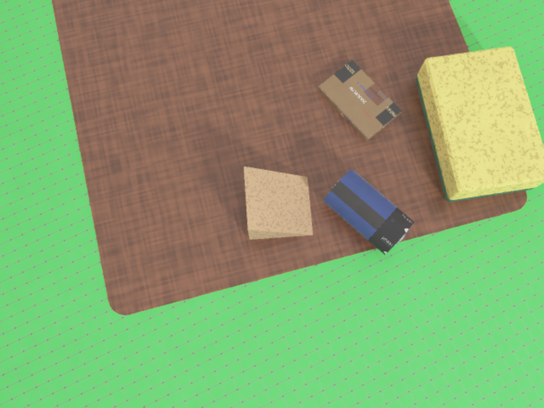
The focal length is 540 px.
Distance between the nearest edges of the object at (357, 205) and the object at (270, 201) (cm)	1.3
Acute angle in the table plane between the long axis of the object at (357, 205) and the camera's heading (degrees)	49
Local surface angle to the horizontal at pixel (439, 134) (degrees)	89
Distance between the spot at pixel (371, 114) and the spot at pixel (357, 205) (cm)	8.8
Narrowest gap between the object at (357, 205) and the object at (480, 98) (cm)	3.8
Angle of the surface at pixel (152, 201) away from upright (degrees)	90
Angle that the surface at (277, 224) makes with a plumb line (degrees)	54
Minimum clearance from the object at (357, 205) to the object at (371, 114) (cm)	3.4
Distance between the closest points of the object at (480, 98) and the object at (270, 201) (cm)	10.4
